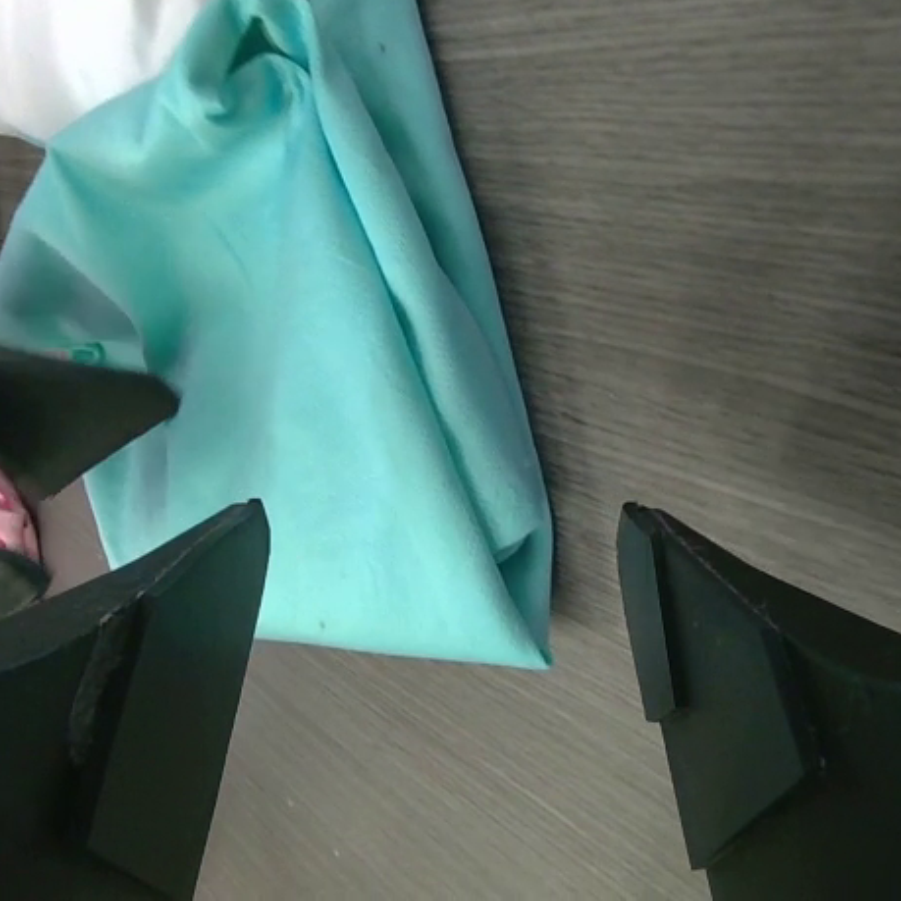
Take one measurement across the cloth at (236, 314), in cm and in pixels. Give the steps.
Actual span: about 15.8 cm
Opposite edges: (168, 70), (330, 644)
Span in the image = sqrt((330 - 168)^2 + (644 - 70)^2) = 596 px
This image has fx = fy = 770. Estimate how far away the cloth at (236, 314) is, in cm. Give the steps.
Depth = focal length * actual span / span in the image = 770 * 15.8 / 596 = 20.4 cm
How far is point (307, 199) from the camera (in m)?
0.189
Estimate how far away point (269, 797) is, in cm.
37.3
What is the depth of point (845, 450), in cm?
14.8
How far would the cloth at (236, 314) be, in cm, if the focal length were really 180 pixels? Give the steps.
Depth = focal length * actual span / span in the image = 180 * 15.8 / 596 = 4.8 cm
